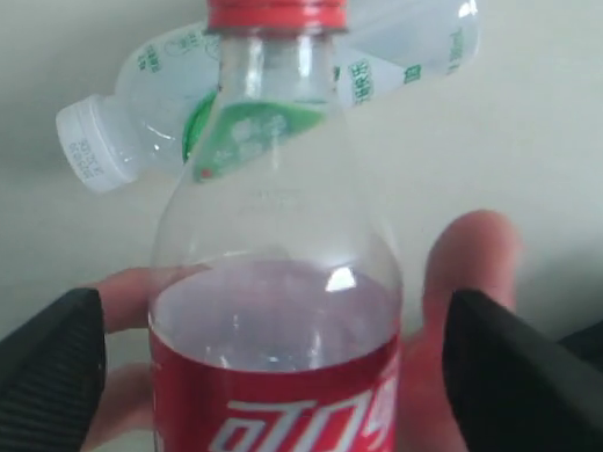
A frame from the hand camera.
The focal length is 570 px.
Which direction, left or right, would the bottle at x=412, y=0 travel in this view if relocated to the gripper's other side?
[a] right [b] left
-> [b]
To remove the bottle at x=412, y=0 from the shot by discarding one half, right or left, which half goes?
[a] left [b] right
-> [b]
